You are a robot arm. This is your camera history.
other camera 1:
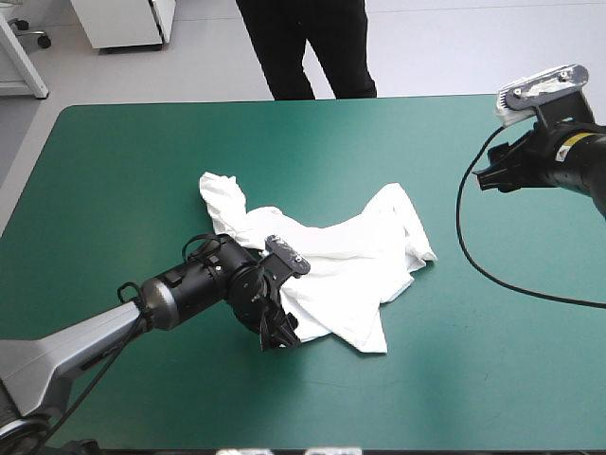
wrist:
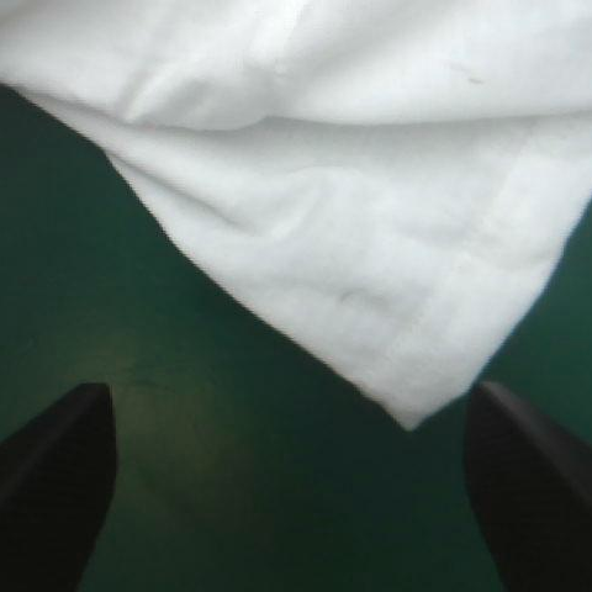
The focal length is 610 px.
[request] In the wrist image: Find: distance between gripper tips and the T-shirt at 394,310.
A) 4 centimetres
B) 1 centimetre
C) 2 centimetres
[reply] A) 4 centimetres
